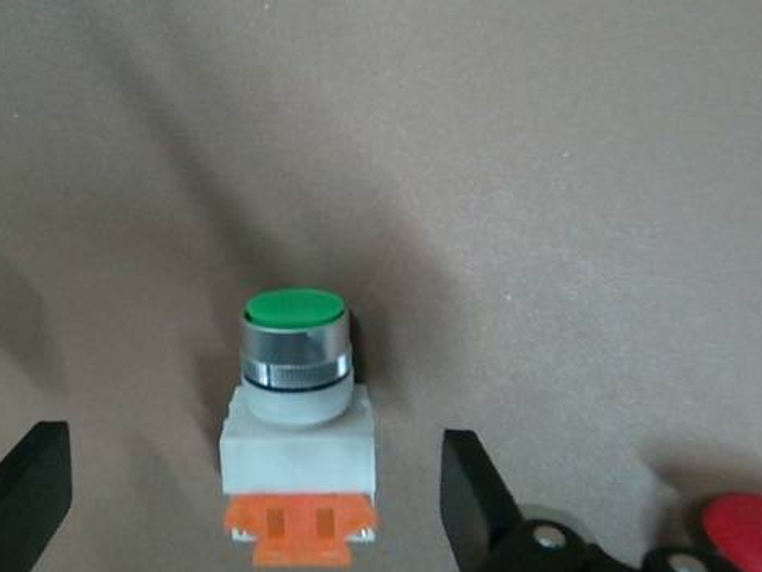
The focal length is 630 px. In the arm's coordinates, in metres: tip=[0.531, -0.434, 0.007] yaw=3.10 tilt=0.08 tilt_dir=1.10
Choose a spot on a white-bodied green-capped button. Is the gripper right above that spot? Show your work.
White-bodied green-capped button: at (297, 442)
Spot straight below the gripper: (256, 467)
Error right in the picture ~ 0.011 m
Error up in the picture ~ 0.016 m
Picture right, in the arm's axes = (cos(yaw), sin(yaw)) = (cos(3.10), sin(3.10)) = (-0.999, 0.042)
Picture up, in the arm's axes = (-sin(yaw), cos(yaw)) = (-0.042, -0.999)
Move = error right * picture right + error up * picture up = 0.011 * (-0.999, 0.042) + 0.016 * (-0.042, -0.999) = (-0.012, -0.016) m
Goal = tip + move = (0.531, -0.434) + (-0.012, -0.016) = (0.519, -0.450) m
Distance to move = sqrt((-0.012)**2 + (-0.016)**2) = 0.02000 m
Lined up (within 0.02 m)? 0.02000 >= 0.02, so no
